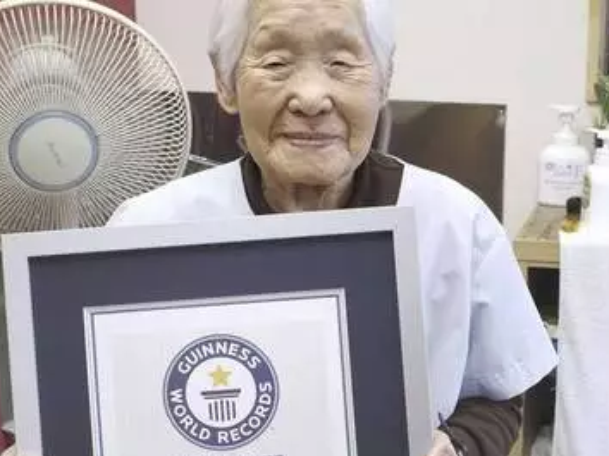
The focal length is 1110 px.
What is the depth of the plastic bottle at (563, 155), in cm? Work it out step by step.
Opposite edges: (569, 105), (560, 206)
Real span ≈ 21.7 cm
Span in pixels = √((569 − 560)² + (206 − 105)²) = 101 px
Depth = focal length × real span / span in pixels = 1110 × 21.7 / 101 = 238.5 cm
